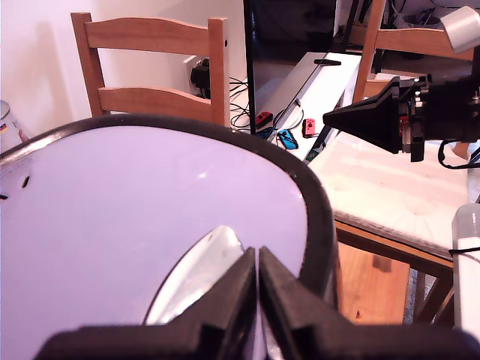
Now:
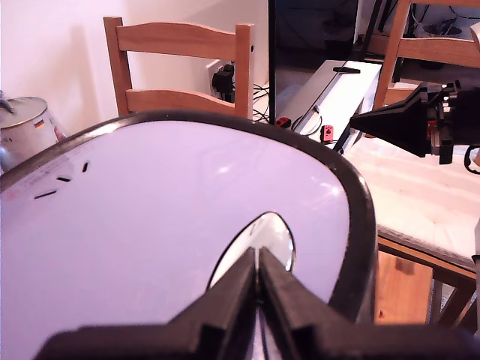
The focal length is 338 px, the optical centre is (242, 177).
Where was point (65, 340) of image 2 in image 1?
on the gripper
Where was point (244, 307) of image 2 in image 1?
on the gripper
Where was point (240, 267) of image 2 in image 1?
on the gripper
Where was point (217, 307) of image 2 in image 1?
on the gripper
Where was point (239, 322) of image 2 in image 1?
on the gripper
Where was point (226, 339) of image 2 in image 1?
on the gripper
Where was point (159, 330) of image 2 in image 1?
on the gripper
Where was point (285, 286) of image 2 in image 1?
on the gripper
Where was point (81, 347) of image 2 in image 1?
on the gripper
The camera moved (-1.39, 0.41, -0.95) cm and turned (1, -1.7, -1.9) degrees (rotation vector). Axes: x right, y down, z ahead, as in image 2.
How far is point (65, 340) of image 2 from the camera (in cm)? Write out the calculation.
Same point in image 1: it moves with the camera, so can't triangulate
Estimated depth ≈ 5.5 cm
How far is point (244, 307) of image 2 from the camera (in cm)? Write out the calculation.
Same point in image 1: it moves with the camera, so can't triangulate
Estimated depth ≈ 9.5 cm
